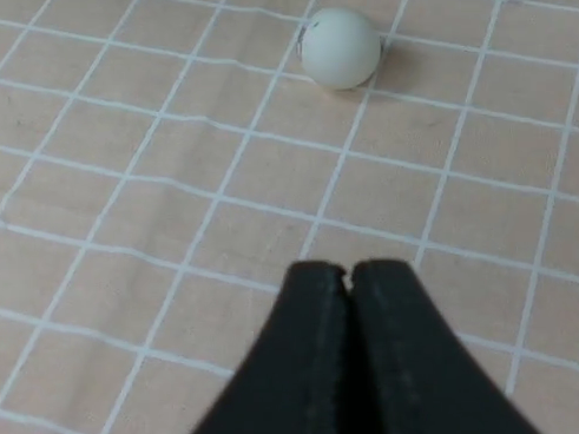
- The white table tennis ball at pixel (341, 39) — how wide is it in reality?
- 0.038 metres
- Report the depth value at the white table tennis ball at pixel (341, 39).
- Its depth is about 0.501 metres.
